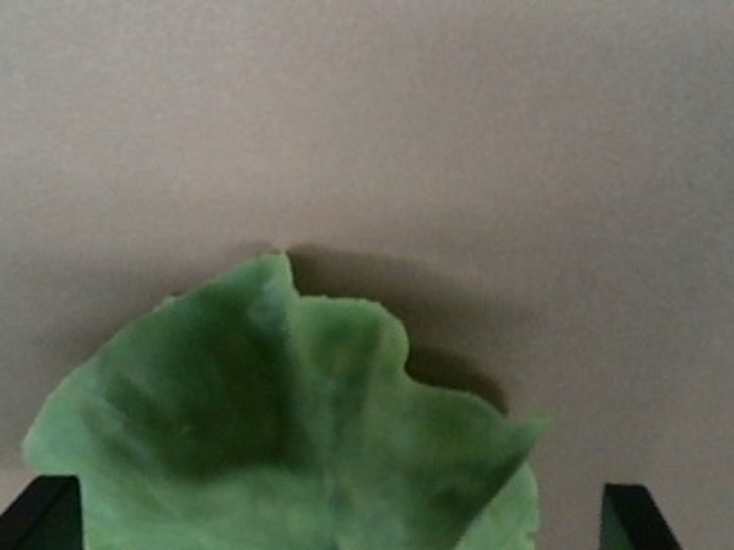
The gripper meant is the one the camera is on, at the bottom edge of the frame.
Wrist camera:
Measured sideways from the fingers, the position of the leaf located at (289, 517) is 0.01 metres left.
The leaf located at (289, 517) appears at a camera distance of 0.16 metres.
